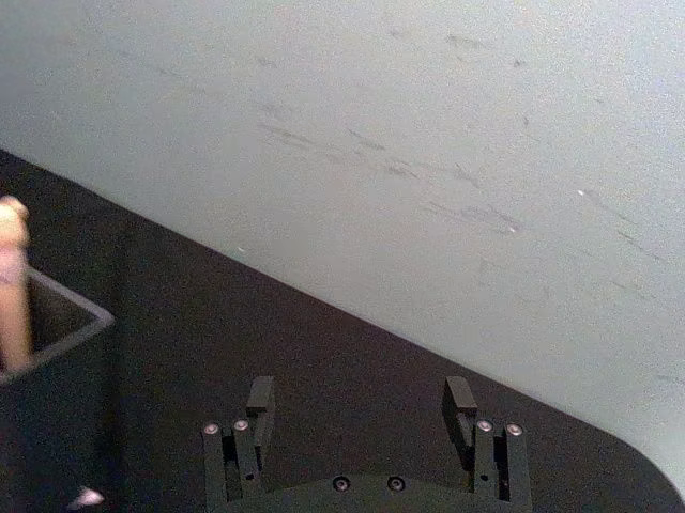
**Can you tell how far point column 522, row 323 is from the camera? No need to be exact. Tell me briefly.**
Close to 0.41 m.

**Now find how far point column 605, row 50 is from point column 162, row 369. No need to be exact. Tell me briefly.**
About 0.42 m apart.

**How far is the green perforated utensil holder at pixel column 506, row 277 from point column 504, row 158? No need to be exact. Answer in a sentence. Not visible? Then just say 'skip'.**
skip

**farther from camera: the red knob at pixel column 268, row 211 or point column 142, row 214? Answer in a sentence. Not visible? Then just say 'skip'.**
skip

